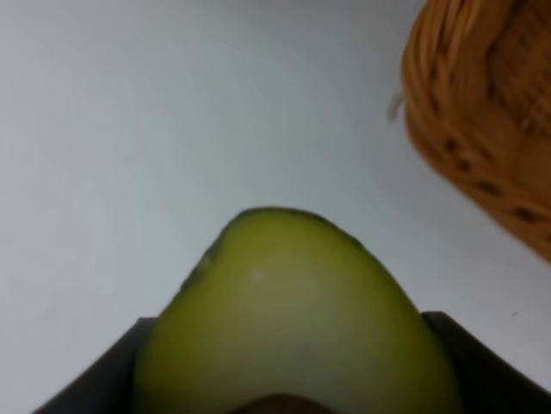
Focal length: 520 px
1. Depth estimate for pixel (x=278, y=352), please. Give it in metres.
0.086 metres
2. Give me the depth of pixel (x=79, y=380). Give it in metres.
0.090 metres
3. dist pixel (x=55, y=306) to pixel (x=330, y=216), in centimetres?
14.0 centimetres
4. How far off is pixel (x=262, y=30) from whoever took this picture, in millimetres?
234 millimetres
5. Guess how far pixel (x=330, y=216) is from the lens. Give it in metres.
0.247 metres
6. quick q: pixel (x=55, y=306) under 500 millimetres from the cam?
yes
